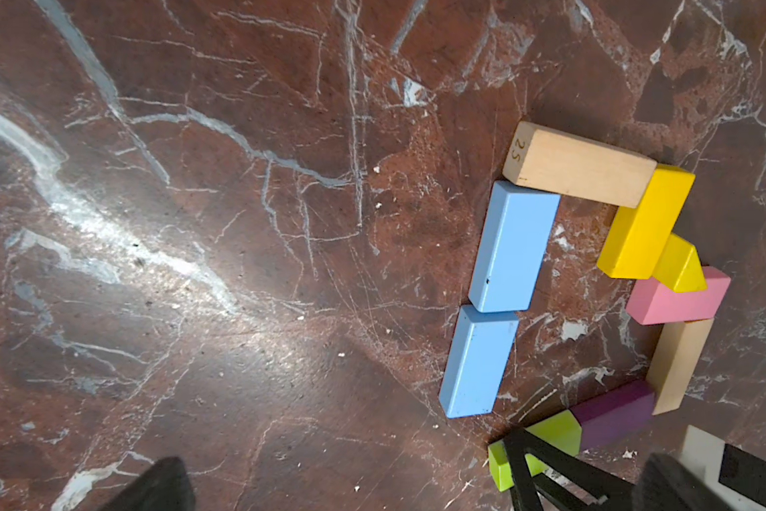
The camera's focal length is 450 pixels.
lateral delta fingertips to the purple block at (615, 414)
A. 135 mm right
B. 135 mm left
A
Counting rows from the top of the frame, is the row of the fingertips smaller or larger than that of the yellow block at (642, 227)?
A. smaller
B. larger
B
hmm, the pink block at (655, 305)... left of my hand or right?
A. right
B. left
A
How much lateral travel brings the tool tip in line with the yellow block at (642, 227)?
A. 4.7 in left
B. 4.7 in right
B
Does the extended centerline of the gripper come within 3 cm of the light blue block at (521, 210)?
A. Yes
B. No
B
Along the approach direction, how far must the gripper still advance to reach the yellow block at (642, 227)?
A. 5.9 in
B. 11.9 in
A
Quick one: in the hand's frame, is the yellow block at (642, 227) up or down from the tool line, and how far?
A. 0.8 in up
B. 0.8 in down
B
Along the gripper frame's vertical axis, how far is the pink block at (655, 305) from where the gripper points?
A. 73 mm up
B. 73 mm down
B
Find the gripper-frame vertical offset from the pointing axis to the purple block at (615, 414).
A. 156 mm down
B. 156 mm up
A
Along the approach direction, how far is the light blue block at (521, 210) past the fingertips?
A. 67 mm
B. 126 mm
B
